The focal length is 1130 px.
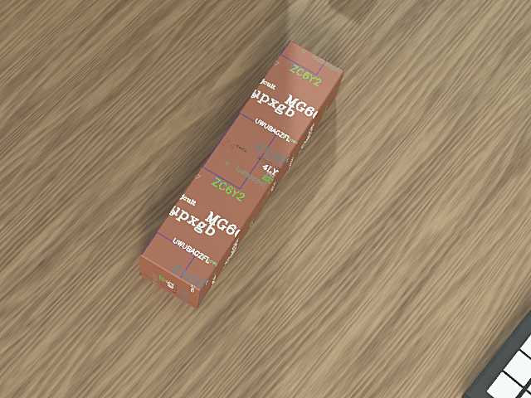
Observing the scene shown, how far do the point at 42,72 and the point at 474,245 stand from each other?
0.324m

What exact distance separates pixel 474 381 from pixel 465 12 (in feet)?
0.945

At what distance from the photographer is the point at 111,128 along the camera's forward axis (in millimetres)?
780

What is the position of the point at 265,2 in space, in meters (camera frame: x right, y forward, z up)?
(0.000, 0.835, 0.145)

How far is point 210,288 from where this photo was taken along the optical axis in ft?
2.423

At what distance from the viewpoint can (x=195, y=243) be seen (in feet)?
2.336

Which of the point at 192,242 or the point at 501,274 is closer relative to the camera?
the point at 192,242

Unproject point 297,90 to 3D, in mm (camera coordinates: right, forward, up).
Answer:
(22, 765, 73)

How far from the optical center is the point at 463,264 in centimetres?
76.7

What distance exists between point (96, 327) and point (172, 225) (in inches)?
3.24

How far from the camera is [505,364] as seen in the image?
2.385 ft

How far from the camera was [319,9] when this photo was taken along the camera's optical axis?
0.838m

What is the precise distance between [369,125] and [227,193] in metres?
0.133

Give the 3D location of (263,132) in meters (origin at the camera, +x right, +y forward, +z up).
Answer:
(-0.001, 0.749, 0.044)

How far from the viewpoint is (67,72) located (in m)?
0.794

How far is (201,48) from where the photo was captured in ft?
2.669

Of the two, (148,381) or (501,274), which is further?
(501,274)

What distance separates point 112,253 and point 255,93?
14.4 cm

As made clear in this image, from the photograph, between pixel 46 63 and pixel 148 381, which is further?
pixel 46 63

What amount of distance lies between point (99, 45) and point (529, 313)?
0.352 meters

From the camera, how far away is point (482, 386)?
2.359 ft
